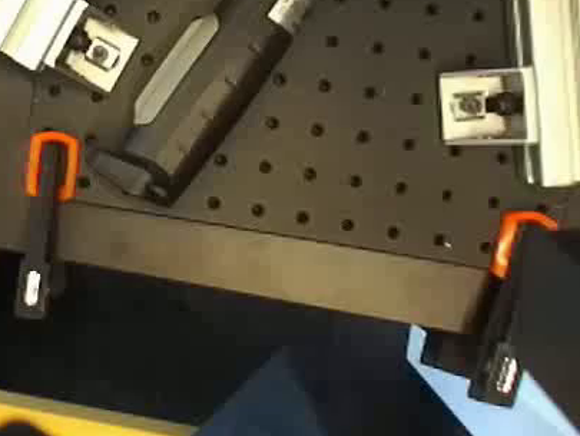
What distance separates the black perforated board at column 355, row 142 from the camera? Roughly is fine. Write numbers in words.
Answer: sixty-two centimetres
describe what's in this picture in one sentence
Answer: A dark board with a grid of holes has a black tool-like object lying on it, metal profiles with brackets at the upper corners, and two black and orange clamps along its front edge.
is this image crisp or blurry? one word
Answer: Blurry
